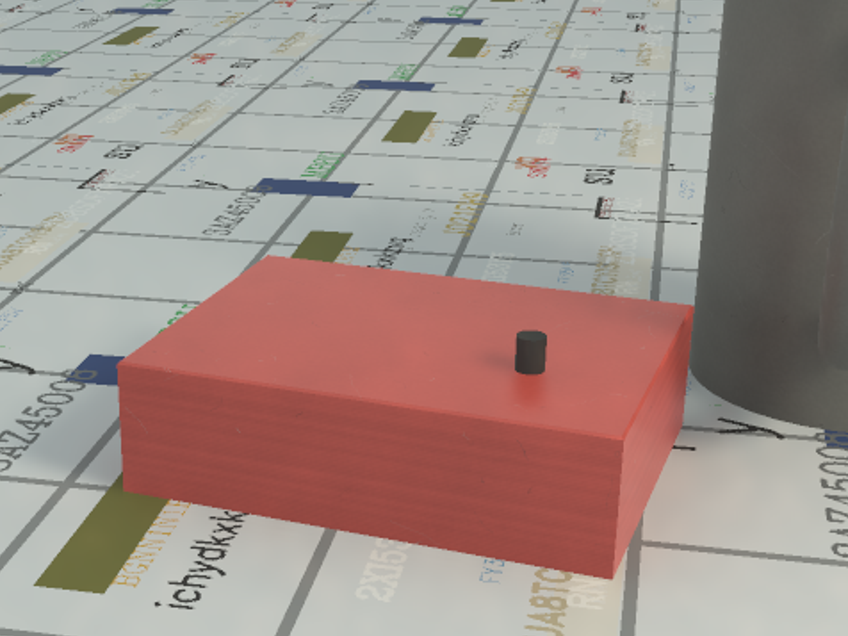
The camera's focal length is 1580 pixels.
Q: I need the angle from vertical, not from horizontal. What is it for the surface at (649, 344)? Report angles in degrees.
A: 90
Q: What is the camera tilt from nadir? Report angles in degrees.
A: 70
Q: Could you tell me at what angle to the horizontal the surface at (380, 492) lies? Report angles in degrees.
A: 90
